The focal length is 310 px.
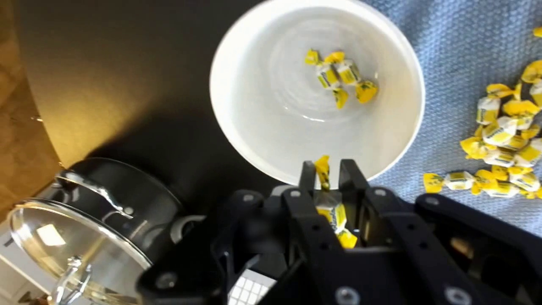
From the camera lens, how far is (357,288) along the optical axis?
0.236 feet

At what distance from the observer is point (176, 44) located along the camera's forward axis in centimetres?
32.6

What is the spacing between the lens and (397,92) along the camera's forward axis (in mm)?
244

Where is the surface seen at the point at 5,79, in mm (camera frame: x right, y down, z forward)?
(-1381, -379, 1608)

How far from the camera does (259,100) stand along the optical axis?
0.28 meters

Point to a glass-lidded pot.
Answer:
[144, 195]

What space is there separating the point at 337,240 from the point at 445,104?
0.24m

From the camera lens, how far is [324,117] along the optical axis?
0.31 m

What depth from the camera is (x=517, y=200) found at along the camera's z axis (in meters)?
0.31

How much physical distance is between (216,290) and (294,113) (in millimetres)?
243

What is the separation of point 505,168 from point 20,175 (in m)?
2.69

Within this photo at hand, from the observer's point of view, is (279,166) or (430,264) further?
(279,166)

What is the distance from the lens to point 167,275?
0.275ft

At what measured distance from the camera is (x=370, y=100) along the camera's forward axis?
0.28 metres

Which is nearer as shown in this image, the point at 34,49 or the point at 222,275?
the point at 222,275

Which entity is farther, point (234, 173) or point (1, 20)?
point (1, 20)

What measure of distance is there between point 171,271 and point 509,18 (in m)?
0.28

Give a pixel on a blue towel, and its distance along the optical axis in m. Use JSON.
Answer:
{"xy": [449, 55], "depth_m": 0.255}

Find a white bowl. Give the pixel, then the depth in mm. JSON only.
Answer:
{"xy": [271, 140], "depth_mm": 296}

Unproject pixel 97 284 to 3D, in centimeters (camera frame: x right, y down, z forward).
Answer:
(-27.5, 20.7, 48.7)
